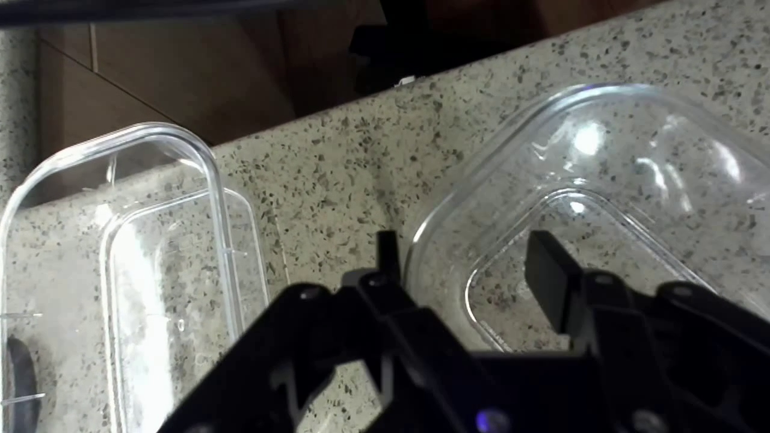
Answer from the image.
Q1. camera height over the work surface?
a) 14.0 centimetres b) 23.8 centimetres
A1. b

